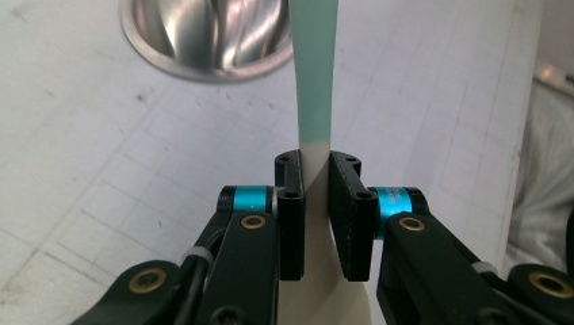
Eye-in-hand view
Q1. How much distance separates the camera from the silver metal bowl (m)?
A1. 0.215

